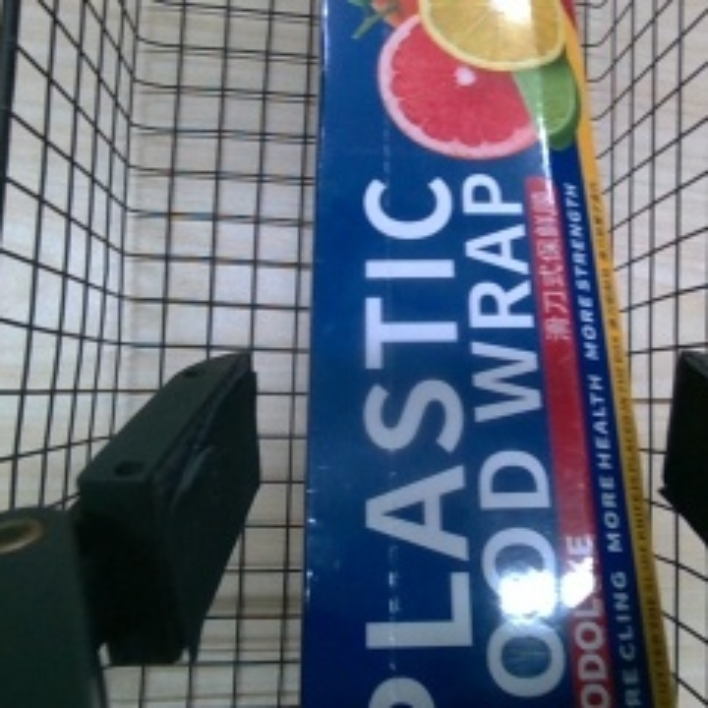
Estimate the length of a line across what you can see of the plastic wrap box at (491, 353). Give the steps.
Actual span ~ 4.8 cm
Edge pixels: (311, 353), (623, 353)
Span in the image = 623 - 311 = 312 px
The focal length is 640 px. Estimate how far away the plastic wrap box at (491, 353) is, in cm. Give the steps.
Depth = focal length * actual span / span in the image = 640 * 4.8 / 312 = 9.8 cm
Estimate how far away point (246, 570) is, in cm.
19.0
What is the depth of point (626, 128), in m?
0.21
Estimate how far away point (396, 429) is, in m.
0.09
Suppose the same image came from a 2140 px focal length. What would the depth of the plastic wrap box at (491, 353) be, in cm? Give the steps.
Depth = focal length * actual span / span in the image = 2140 * 4.8 / 312 = 32.9 cm
